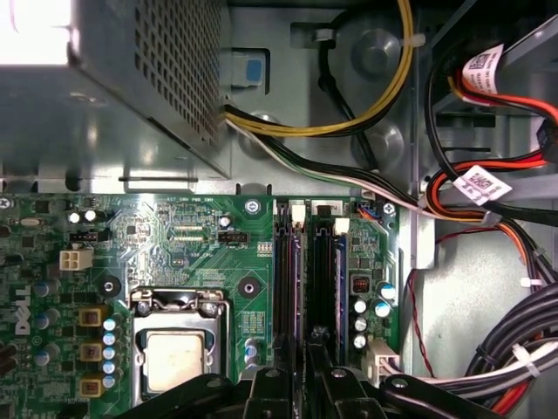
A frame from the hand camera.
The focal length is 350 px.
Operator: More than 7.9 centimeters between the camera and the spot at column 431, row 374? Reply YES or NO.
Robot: YES
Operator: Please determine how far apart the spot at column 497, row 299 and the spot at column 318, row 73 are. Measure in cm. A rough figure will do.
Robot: About 17 centimeters.
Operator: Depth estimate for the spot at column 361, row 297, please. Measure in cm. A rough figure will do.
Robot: Somewhere near 18 centimeters.
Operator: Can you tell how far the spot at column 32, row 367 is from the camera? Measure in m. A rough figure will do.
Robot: It's about 0.18 meters away.
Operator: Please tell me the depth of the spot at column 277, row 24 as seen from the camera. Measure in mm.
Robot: About 195 millimeters from the camera.
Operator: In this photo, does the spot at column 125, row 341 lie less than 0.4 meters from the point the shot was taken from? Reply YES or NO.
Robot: YES
